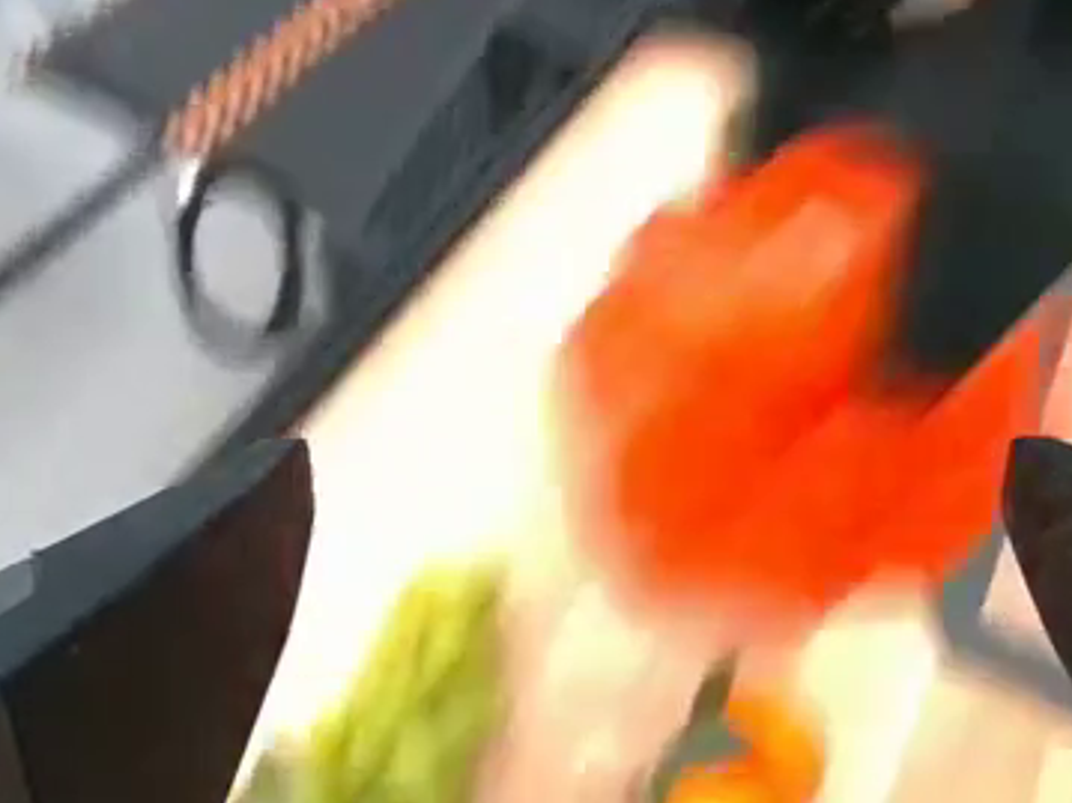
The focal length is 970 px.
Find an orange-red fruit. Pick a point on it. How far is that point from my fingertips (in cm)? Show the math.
Where the fingertips would meet: pixel (659, 485), depth ≈ 11.0 cm
Orange-red fruit: pixel (804, 395), depth ≈ 13.3 cm
Ahead = object depth − fingertip depth = 13.3 − 11.0 = 2.3 cm
Right of the fingertips ≈ 2.2 cm
Down from the fingertips ≈ -0.8 cm
Distance = √(ahead² + right² + down²) = √(2.3² + 2.2² + (-0.8)²) = 3.3 cm
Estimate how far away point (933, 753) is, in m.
0.370
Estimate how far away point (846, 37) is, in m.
0.196
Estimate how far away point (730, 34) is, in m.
0.193
